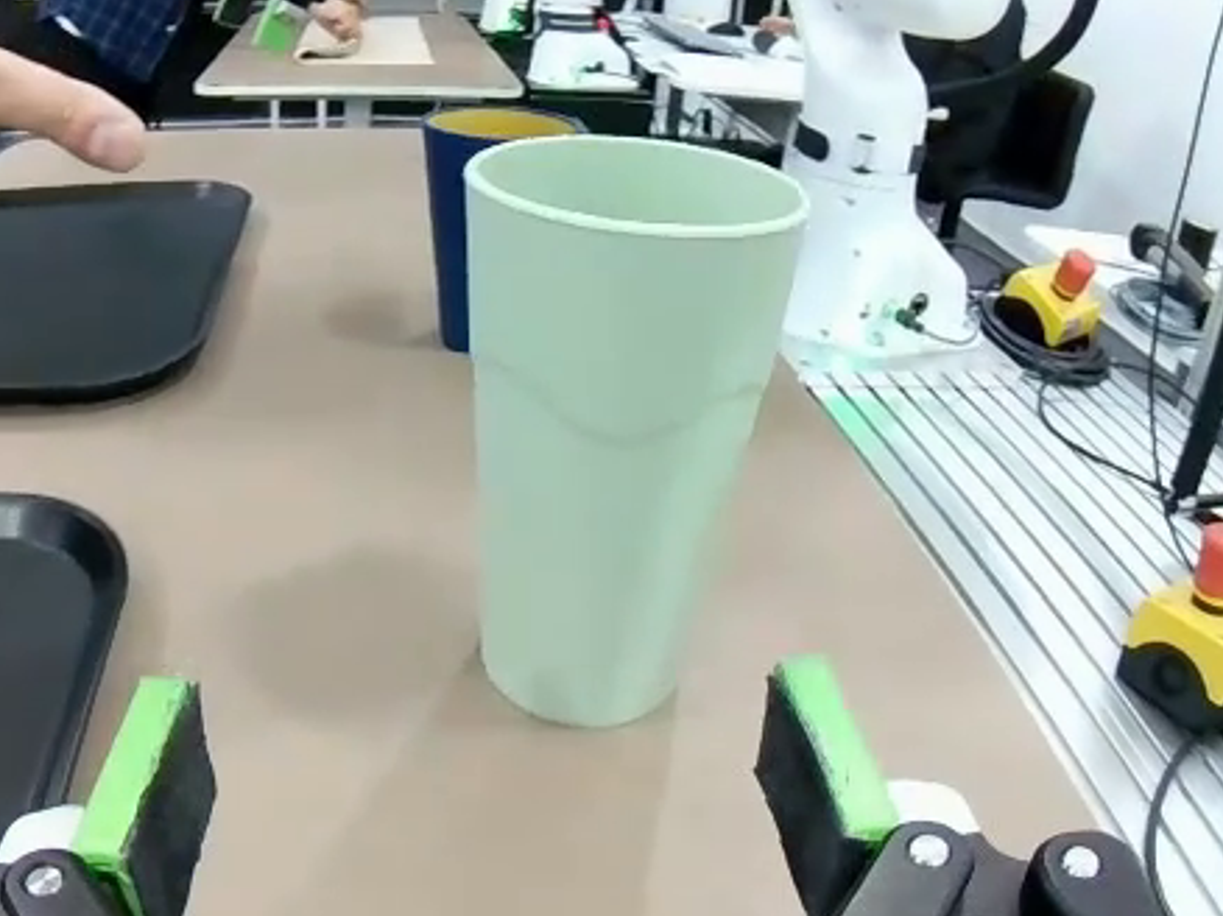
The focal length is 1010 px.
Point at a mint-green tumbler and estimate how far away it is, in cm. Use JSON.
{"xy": [632, 263], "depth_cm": 21.6}
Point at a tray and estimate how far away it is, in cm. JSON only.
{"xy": [34, 297], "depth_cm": 54.4}
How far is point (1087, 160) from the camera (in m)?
2.83
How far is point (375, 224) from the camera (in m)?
0.69
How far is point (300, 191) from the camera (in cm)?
74.4
